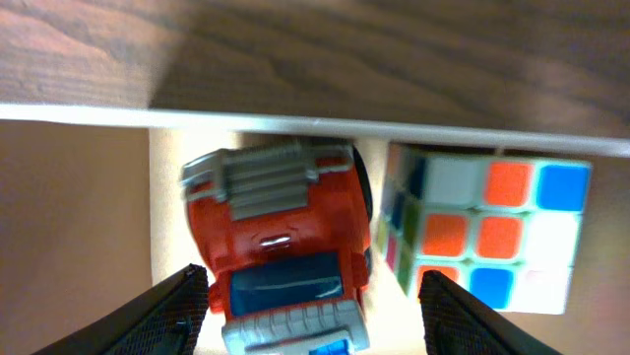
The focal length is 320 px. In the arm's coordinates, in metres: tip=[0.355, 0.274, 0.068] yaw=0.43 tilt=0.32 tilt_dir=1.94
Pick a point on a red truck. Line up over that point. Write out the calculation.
Red truck: pixel (281, 237)
Going straight down, the gripper lands at: (311, 293)
Error right in the picture ≈ -0.009 m
Error up in the picture ≈ 0.016 m
Picture right, in the arm's axes = (cos(yaw), sin(yaw)) = (cos(0.43), sin(0.43)) = (0.909, 0.417)
Picture up, in the arm's axes = (-sin(yaw), cos(yaw)) = (-0.417, 0.909)
Move = error right × picture right + error up × picture up = -0.009 × (0.909, 0.417) + 0.016 × (-0.417, 0.909) = (-0.015, 0.011) m
Target = tip + move = (0.355, 0.274) + (-0.015, 0.011) = (0.340, 0.285) m
Length of the move = √((-0.015)² + 0.011²) = 0.019 m
Lined up before the move (within 0.02 m)? 0.019 < 0.02, so yes
